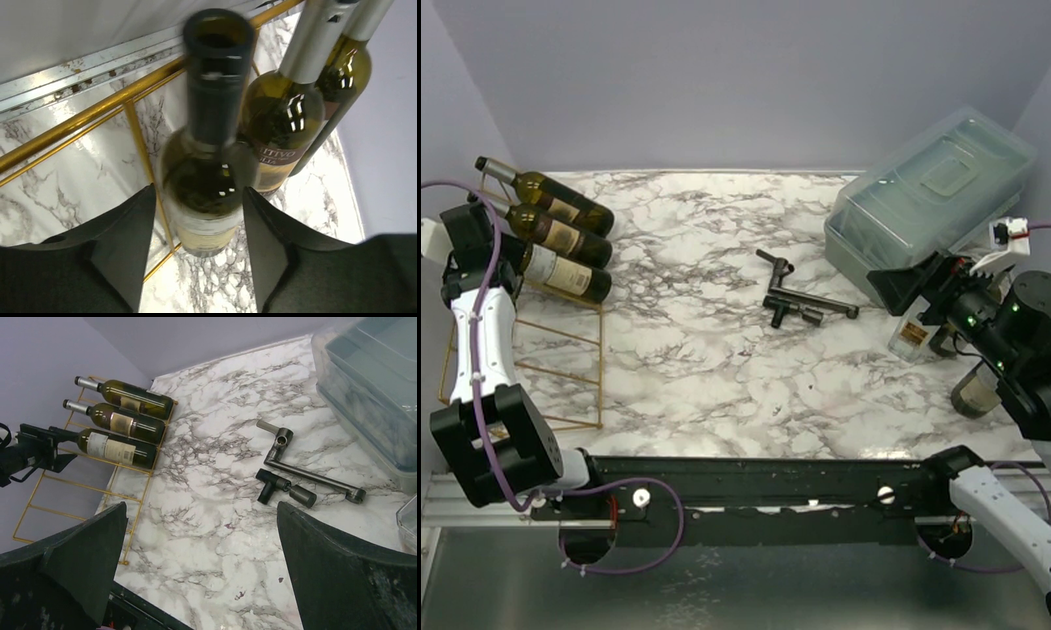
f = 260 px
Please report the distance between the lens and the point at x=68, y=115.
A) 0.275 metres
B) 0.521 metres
A
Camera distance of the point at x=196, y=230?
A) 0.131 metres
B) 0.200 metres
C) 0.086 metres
B
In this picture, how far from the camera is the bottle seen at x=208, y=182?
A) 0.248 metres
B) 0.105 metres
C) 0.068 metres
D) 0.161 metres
D
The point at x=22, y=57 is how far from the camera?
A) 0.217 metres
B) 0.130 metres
A
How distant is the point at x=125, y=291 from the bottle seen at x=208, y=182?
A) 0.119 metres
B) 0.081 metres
B
